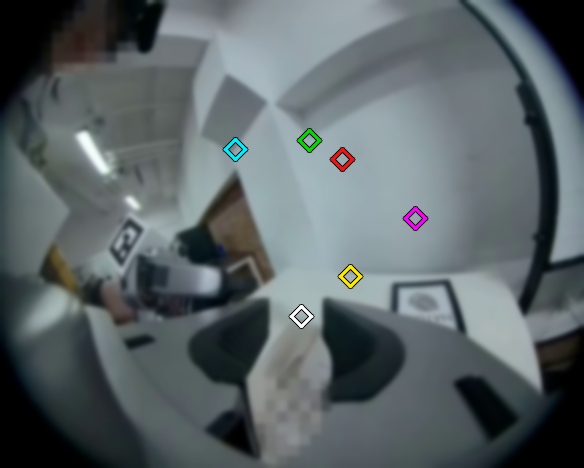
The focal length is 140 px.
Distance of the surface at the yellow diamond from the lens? ~17.7 inches
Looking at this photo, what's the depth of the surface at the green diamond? ~22.7 inches
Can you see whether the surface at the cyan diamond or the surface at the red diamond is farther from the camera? The surface at the cyan diamond
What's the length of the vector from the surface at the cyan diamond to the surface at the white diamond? ~32.7 inches
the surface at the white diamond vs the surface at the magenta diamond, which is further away The surface at the magenta diamond
